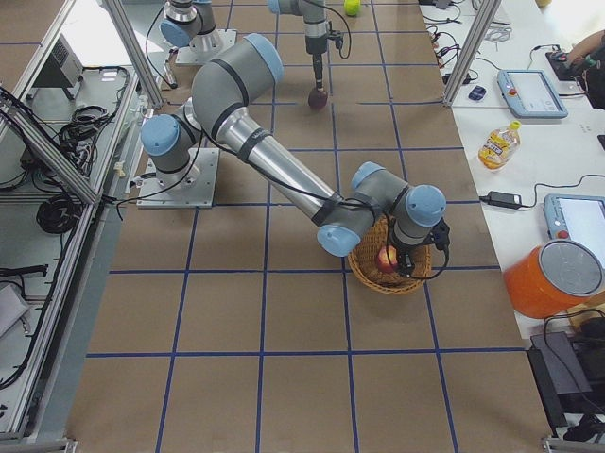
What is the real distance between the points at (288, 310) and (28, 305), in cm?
144.0
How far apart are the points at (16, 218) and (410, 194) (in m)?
2.16
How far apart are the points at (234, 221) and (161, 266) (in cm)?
26.6
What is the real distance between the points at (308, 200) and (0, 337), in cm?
175.7
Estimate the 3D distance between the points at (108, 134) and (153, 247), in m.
1.51
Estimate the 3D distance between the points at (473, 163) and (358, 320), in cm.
80.6
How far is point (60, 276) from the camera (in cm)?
176.4
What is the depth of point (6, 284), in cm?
171.0
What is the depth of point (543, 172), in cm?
134.1
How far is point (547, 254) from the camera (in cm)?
94.4
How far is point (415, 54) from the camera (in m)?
1.57
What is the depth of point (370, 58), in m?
1.57
